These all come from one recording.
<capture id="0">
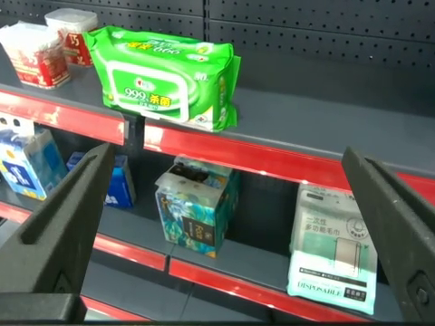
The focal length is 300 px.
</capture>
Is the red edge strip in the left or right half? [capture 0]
left
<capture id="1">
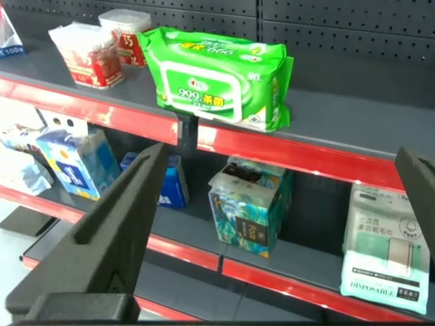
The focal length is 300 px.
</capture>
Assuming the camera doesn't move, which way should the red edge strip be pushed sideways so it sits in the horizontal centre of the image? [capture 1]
left
